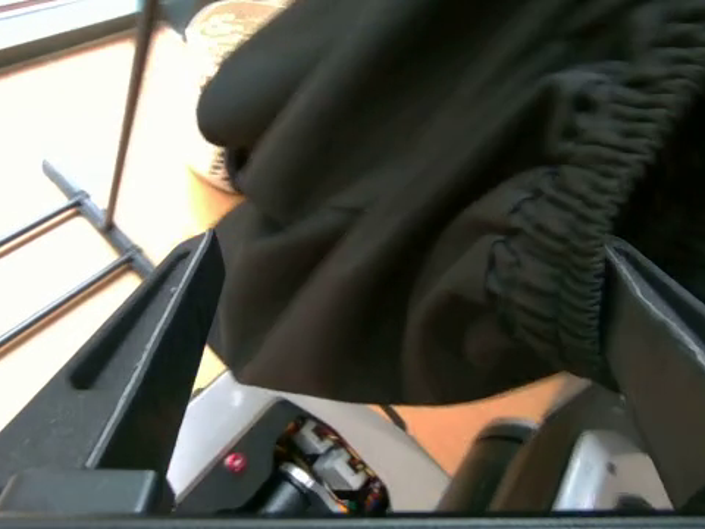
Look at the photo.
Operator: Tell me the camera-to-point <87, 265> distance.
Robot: 101.9 centimetres
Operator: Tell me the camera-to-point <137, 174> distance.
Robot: 115.2 centimetres
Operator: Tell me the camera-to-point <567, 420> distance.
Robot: 34.1 centimetres
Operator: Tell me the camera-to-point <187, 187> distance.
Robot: 119.9 centimetres
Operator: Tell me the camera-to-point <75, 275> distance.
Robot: 100.0 centimetres
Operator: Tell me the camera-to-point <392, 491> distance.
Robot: 79.4 centimetres
